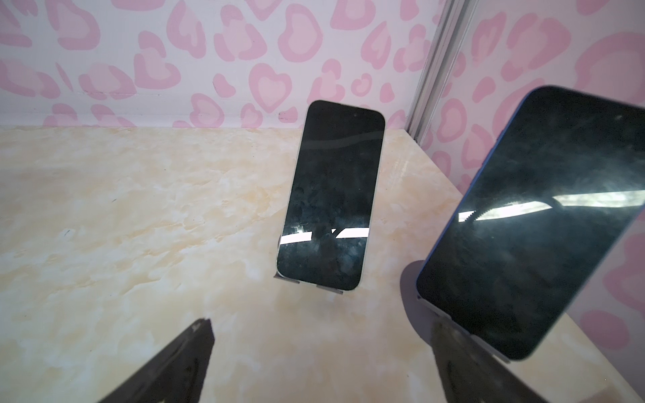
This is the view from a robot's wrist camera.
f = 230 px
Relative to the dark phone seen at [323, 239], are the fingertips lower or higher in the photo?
Lower
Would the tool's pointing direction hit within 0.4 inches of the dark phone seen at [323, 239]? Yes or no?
No
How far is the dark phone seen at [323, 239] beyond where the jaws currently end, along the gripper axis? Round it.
0.09 meters
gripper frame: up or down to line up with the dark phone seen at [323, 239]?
Down
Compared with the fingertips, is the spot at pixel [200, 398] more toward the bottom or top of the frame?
Bottom
